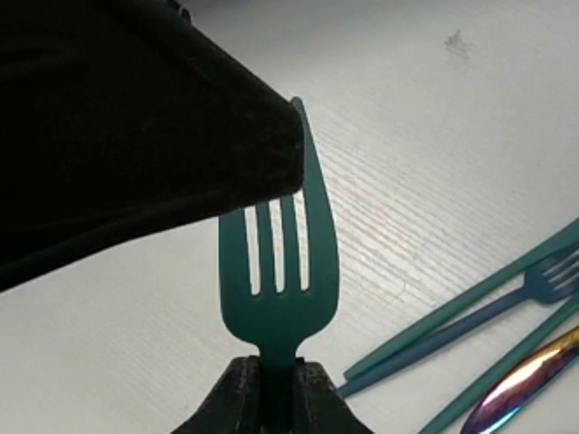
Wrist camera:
Q1. How long would a straight line from the spot at pixel (564, 308) to the teal fork @ (279, 321) be (cm)? Digits only.
A1. 26.2

Q2. How far off is the spot at pixel (413, 233) from whoever took this picture (cm)? Digits only.
A2. 38.3

Q3. Let me know the depth of the teal fork @ (279, 321). (in cm) Digits only.
A3. 13.1

Q4. How distant is the spot at pixel (413, 233) from the spot at pixel (277, 364) (cm)? Digits only.
A4. 26.1

